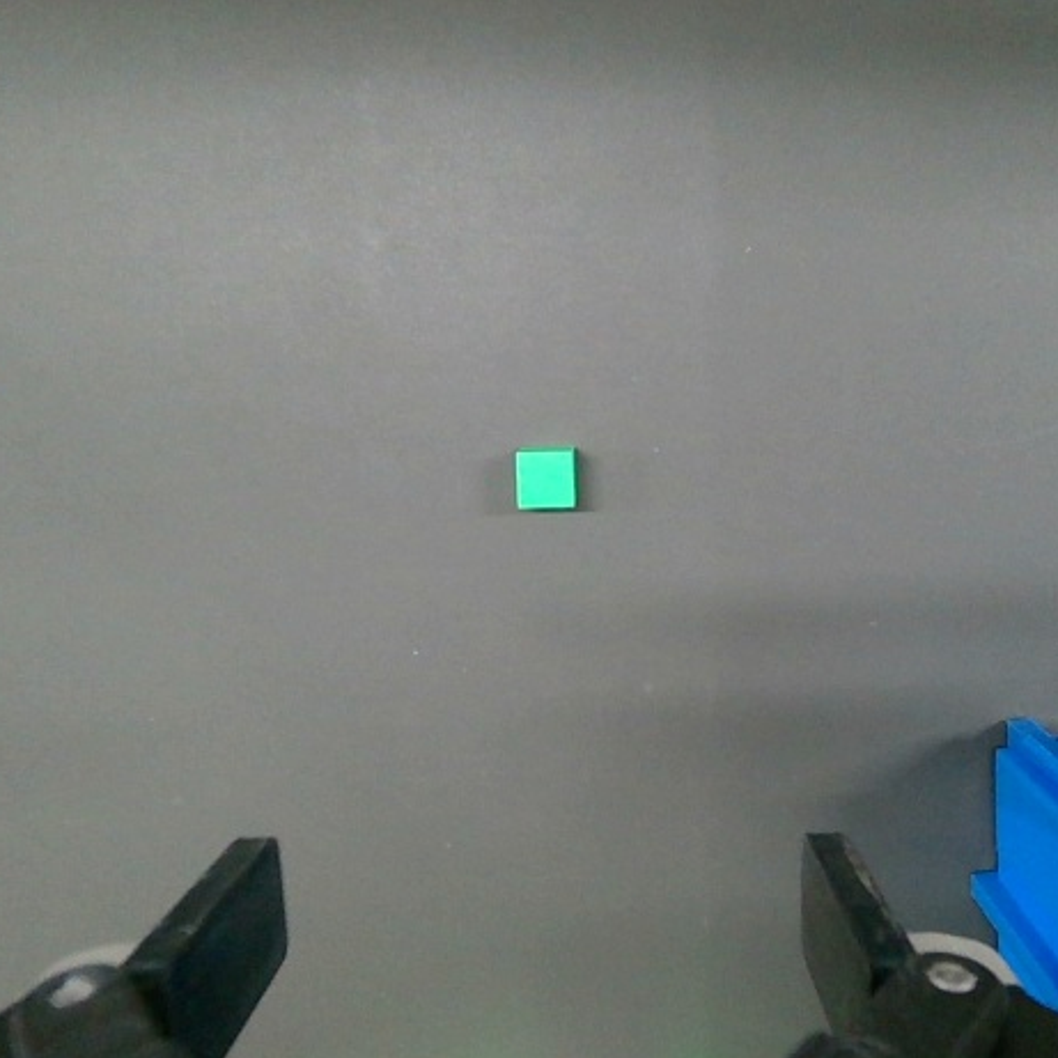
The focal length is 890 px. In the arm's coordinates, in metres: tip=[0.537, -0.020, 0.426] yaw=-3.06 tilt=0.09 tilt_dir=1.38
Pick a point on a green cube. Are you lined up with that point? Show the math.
Green cube: pixel (545, 473)
Spot straight below the gripper: (601, 540)
Offset right in the picture ≈ -0.034 m
Offset up in the picture ≈ 0.046 m
Picture right, in the arm's axes = (cos(yaw), sin(yaw)) = (cos(-3.06), sin(-3.06)) = (-0.997, -0.082)
Picture up, in the arm's axes = (-sin(yaw), cos(yaw)) = (0.082, -0.997)
Move = offset right × picture right + offset up × picture up = -0.034 × (-0.997, -0.082) + 0.046 × (0.082, -0.997) = (0.038, -0.043) m
New position = tip + move = (0.537, -0.020) + (0.038, -0.043) = (0.575, -0.063) m
Distance to move = √(0.038² + (-0.043)²) = 0.057 m
Lined up (within 0.02 m)? 0.057 ≥ 0.02, so no
